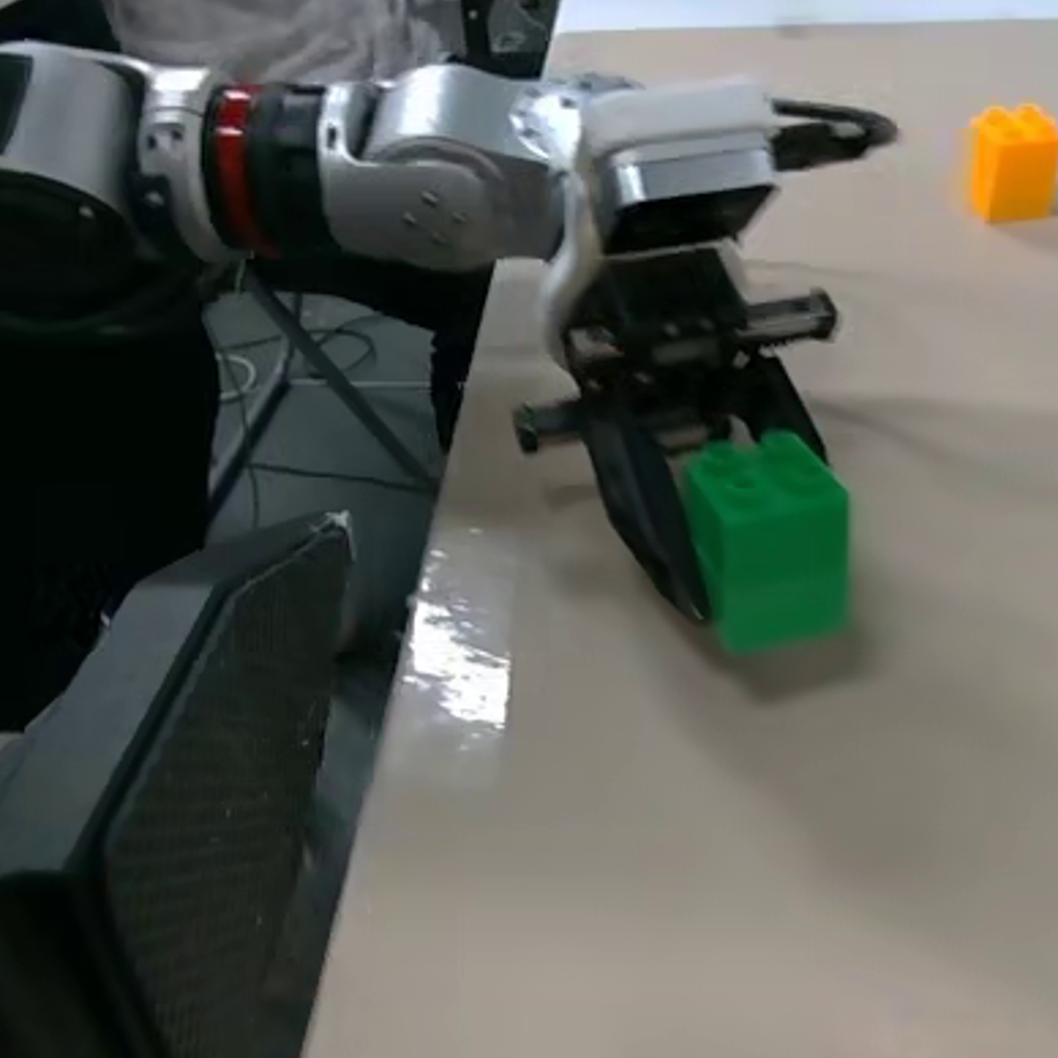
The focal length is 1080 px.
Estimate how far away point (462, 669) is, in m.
0.285
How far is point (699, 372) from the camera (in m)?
0.316
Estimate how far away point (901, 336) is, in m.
0.402
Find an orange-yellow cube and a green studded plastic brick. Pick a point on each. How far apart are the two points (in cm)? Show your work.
Orange-yellow cube: pixel (1021, 145), depth: about 45.0 cm
Green studded plastic brick: pixel (764, 503), depth: about 25.4 cm
Difference in the image plane: about 18.9 cm
Depth difference = 45.0 - 25.4 = 19.6 cm
Distance = sqrt(difference in the image plane^2 + depth difference^2) = sqrt(18.9^2 + 19.6^2) = 27.2 cm
